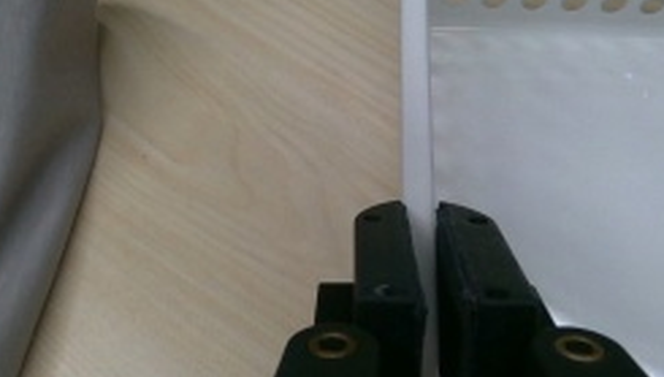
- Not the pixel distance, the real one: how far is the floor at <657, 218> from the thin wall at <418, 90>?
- roughly 0.124 m
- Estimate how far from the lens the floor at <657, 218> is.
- roughly 0.192 m
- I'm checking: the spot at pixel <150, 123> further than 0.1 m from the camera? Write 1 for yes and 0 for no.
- 1
